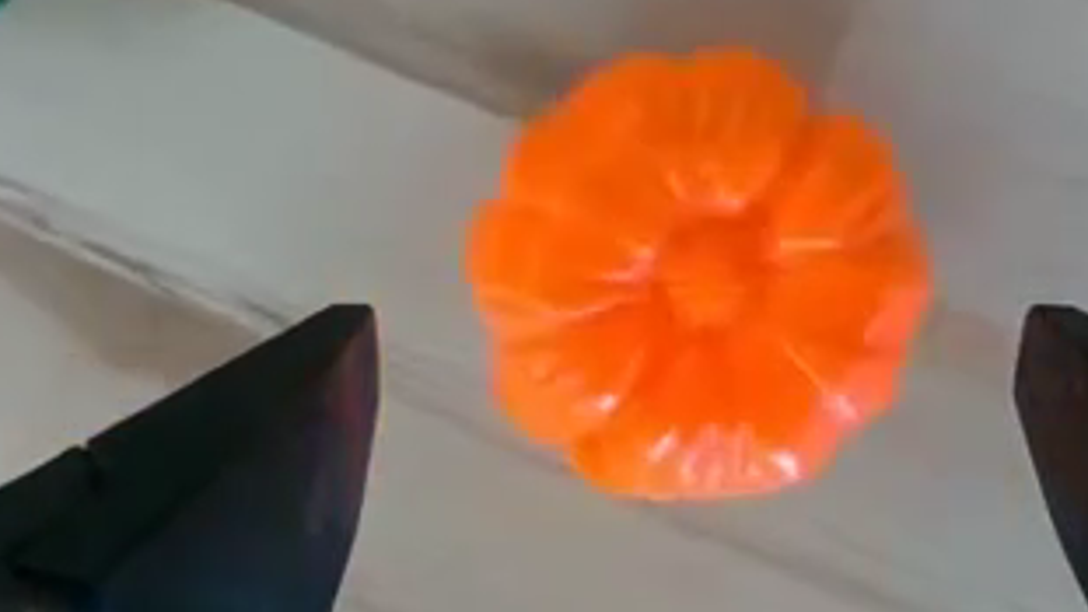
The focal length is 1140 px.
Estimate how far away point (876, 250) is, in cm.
12.6
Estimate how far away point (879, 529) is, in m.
0.156
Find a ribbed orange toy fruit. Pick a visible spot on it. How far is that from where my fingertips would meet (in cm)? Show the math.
Where the fingertips would meet: pixel (726, 367), depth ≈ 11.0 cm
Ribbed orange toy fruit: pixel (701, 278), depth ≈ 12.5 cm
Forward = object depth - fingertip depth = 12.5 - 11.0 = 1.5 cm
Right of the fingertips ≈ -0.1 cm
Down from the fingertips ≈ -0.7 cm
Distance = √(forward² + right² + down²) = √(1.5² + (-0.1)² + (-0.7)²) = 1.7 cm
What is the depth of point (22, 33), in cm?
16.1
